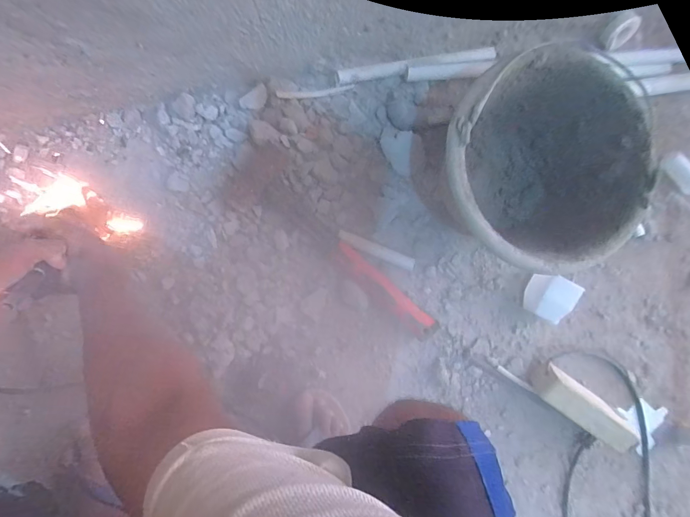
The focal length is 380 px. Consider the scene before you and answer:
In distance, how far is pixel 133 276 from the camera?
571mm

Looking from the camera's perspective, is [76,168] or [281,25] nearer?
[281,25]

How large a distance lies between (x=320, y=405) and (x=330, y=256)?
228mm

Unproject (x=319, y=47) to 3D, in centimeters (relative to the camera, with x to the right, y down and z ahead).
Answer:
(-3.4, -27.7, 49.3)

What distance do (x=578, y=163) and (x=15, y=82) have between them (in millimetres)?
721

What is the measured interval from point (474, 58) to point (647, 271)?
436 mm

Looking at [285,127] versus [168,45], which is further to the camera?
[285,127]

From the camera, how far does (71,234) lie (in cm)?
44.0

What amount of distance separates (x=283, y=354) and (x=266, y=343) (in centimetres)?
3.1

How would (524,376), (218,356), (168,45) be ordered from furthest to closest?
1. (524,376)
2. (218,356)
3. (168,45)

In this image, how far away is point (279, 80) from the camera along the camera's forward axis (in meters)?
0.55

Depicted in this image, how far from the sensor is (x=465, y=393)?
1.959 feet

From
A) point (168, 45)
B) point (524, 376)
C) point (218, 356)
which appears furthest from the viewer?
point (524, 376)

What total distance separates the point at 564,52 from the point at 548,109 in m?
0.09

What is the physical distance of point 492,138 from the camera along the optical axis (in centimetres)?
55.6

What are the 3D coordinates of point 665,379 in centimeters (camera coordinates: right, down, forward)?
(53.3, 20.1, 62.4)

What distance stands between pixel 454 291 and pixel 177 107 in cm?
50.1

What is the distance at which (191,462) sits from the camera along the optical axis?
21.4cm

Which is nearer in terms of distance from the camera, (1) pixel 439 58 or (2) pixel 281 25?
(2) pixel 281 25

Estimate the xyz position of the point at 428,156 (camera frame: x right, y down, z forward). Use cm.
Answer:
(12.8, -15.6, 57.4)

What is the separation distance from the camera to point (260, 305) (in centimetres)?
56.4

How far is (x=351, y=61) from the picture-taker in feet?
1.80

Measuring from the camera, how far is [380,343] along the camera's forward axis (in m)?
0.59
